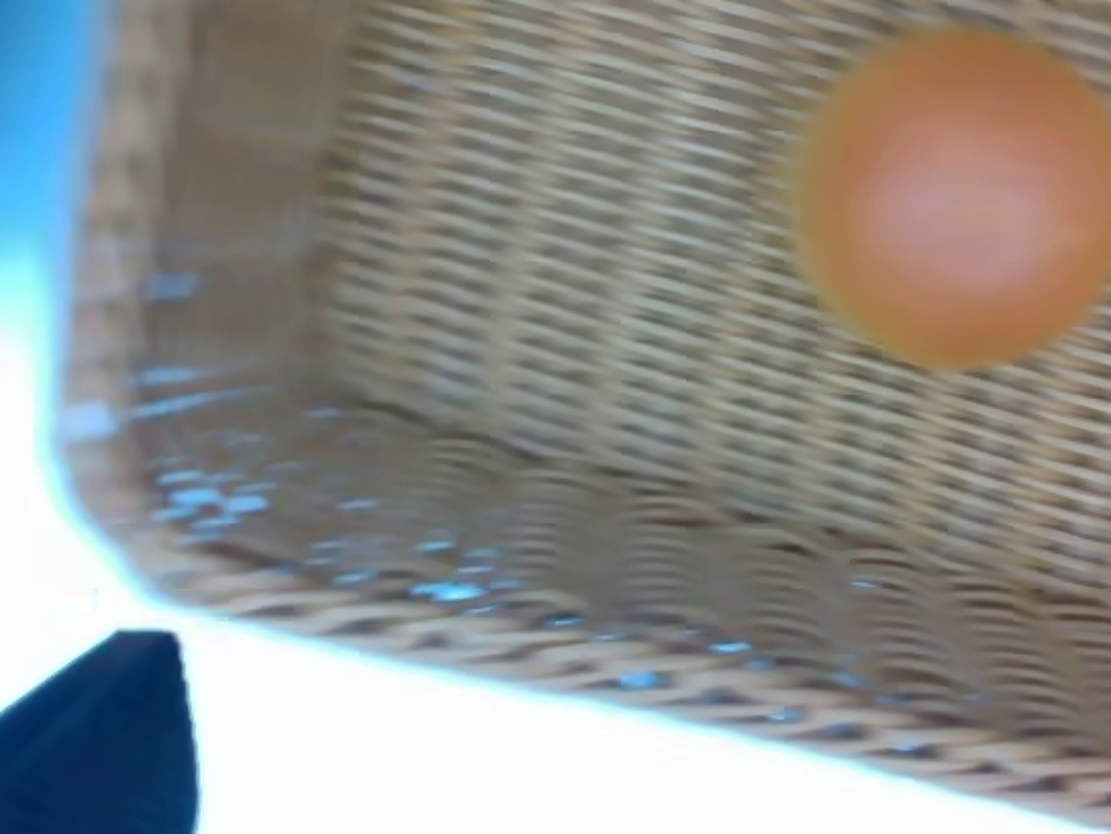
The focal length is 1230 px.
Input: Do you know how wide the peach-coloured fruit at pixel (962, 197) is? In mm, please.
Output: about 66 mm
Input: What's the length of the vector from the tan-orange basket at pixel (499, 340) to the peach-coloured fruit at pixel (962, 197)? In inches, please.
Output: about 4.0 in
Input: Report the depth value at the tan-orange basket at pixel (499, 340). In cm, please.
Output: about 27.1 cm
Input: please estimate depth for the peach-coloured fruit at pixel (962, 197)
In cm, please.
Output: about 23.2 cm
